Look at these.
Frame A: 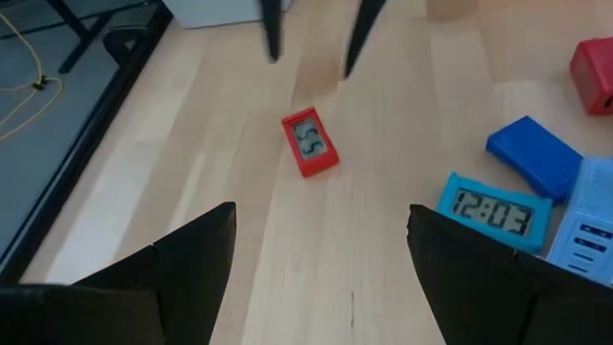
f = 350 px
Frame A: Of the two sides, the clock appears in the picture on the right.
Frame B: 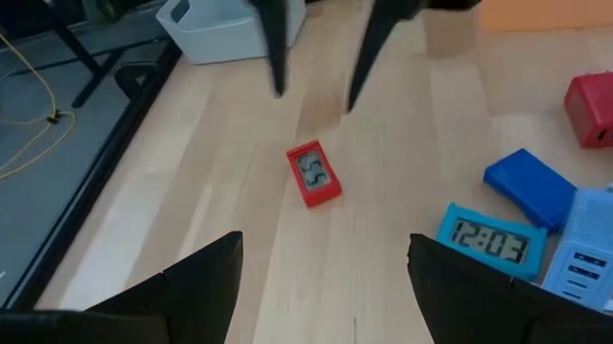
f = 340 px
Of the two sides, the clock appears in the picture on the right.
